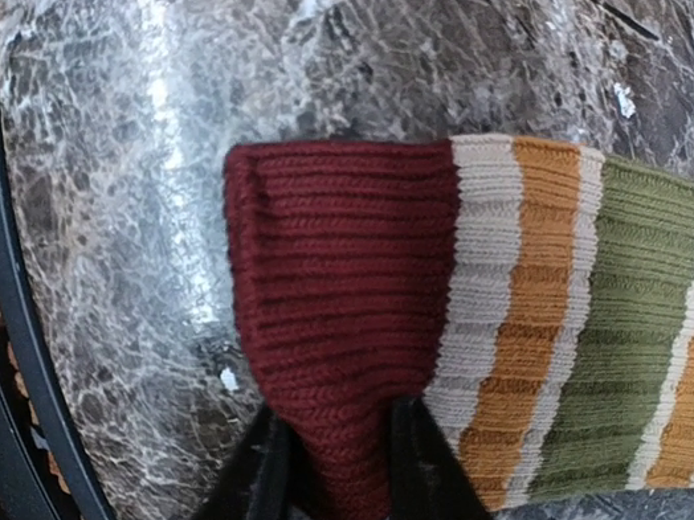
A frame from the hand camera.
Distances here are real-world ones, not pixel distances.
the spot at pixel (266, 285) to the spot at pixel (134, 369) dist - 3.9cm
the spot at pixel (545, 77) to the spot at pixel (57, 430) dist - 13.6cm
the spot at pixel (69, 397) to the spot at pixel (554, 240) dist - 11.0cm
camera depth of the spot at pixel (554, 240) - 8.3cm
